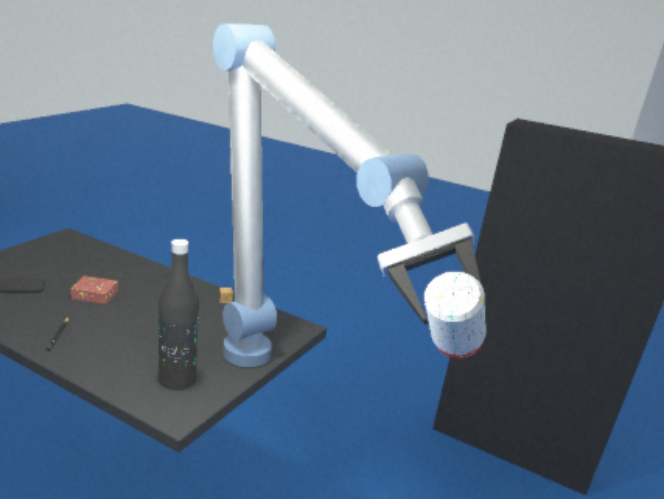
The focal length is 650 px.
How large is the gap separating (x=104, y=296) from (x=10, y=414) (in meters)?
1.11

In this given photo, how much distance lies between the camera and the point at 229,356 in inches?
53.61

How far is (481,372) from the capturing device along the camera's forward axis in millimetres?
2378

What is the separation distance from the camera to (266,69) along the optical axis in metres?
1.17

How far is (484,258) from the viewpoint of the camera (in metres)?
2.25

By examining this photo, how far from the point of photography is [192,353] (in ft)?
4.08

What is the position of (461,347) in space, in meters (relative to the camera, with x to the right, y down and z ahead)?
(0.179, 0.138, 0.930)

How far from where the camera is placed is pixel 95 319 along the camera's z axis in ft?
4.80

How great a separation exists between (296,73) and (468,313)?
54.7 cm

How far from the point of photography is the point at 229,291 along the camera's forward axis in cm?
161.2

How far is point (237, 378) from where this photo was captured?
132.1 cm

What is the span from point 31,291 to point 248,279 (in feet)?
1.99

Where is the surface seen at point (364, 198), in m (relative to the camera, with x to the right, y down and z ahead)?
(0.052, -0.083, 1.097)

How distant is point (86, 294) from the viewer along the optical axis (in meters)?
1.53

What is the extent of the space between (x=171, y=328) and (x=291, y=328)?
0.40 m

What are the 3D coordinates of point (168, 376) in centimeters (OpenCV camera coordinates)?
(-32.0, 25.0, 124.5)
